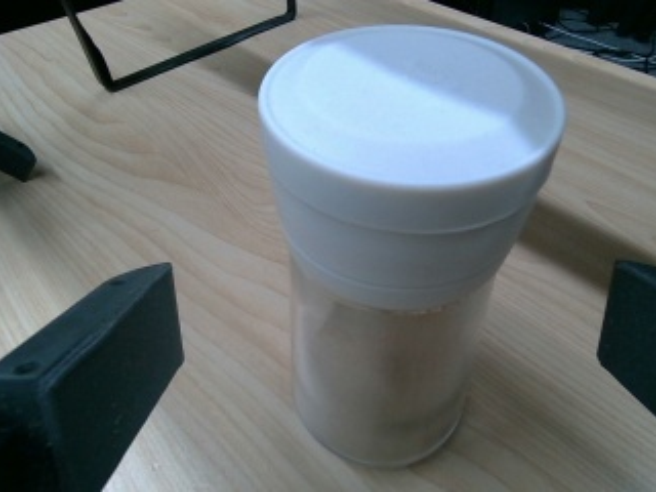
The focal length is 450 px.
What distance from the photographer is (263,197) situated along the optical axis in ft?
0.840

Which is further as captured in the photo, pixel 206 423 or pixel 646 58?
pixel 646 58

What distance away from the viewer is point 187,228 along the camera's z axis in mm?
241

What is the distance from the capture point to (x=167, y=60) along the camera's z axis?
359 millimetres

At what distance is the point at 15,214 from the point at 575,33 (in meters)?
1.996

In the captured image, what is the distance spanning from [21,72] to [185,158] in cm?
18.3

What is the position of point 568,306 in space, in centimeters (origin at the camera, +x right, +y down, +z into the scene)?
(11.3, 2.8, 20.3)

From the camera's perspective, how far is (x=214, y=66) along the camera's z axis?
35.7 cm

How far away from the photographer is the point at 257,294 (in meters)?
0.212

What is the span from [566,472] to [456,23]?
1.255ft

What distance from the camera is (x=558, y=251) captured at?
0.224m

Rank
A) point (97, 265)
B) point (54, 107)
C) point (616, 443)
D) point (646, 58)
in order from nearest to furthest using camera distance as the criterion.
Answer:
point (616, 443), point (97, 265), point (54, 107), point (646, 58)

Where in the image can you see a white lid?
(406, 255)

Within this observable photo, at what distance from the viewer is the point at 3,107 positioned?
1.057ft

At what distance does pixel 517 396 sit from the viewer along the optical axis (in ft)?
0.577

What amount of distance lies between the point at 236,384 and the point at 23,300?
0.379ft

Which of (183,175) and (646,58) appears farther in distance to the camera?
(646,58)

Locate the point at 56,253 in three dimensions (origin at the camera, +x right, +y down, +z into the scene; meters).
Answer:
(-0.139, 0.004, 0.234)
